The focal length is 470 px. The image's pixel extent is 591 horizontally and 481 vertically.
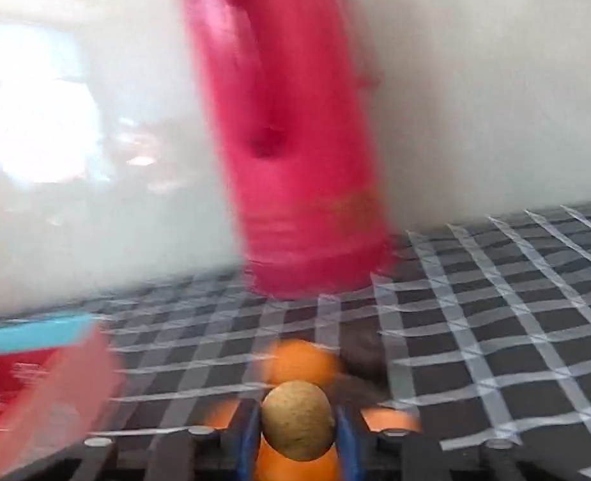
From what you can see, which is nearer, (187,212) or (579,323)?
(579,323)

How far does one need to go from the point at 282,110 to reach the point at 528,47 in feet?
1.018

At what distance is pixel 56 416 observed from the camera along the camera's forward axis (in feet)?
0.742

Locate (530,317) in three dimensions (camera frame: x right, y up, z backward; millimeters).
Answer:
(155, -47, -283)

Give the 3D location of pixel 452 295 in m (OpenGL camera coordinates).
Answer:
(0.117, -0.039, -0.341)

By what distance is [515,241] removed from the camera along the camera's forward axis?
0.416 metres

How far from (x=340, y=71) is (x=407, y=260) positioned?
0.578 ft

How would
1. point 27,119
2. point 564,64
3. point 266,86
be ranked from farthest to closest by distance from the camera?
point 27,119, point 564,64, point 266,86

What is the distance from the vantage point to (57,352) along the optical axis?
1.034ft

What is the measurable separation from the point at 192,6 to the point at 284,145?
146 mm

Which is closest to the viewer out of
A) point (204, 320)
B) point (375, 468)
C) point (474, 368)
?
point (375, 468)

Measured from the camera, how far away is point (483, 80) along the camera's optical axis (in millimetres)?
475

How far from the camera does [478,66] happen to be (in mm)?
472

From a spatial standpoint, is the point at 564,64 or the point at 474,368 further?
the point at 564,64

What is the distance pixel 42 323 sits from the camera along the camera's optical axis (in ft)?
1.028

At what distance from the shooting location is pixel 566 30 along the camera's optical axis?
1.468 feet

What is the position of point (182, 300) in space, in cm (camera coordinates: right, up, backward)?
(-11.0, -5.7, -45.3)

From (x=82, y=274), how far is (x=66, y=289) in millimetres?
36

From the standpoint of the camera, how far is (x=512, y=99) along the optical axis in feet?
1.564

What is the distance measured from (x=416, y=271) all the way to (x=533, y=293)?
0.359 ft

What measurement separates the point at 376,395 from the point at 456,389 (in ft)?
0.162

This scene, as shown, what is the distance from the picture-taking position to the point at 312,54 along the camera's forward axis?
0.356 m
